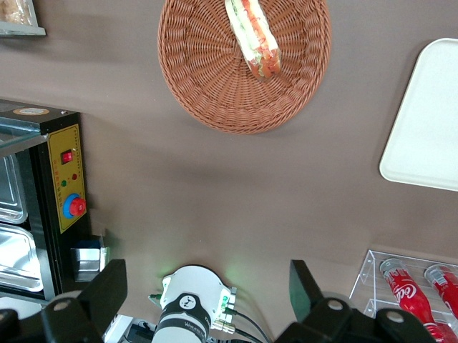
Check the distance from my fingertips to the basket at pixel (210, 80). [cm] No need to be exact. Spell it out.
forty-four centimetres

